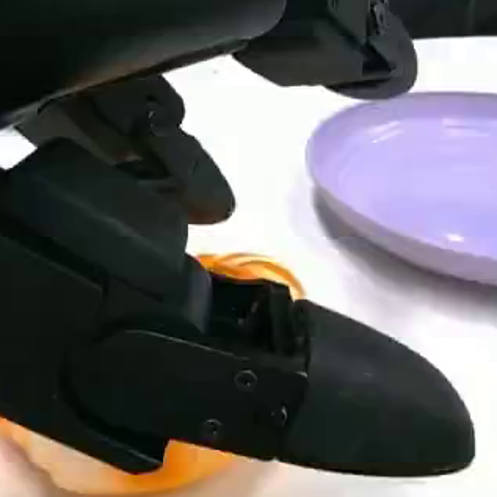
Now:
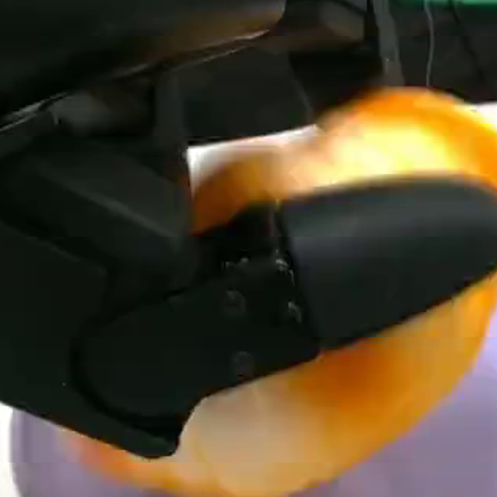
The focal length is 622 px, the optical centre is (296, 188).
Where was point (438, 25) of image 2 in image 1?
out of view
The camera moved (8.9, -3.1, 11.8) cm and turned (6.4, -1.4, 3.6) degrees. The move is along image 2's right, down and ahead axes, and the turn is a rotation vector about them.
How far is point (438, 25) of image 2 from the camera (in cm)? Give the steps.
Match in image 1: out of view, so can't triangulate
Depth by eye ≈ 74.7 cm
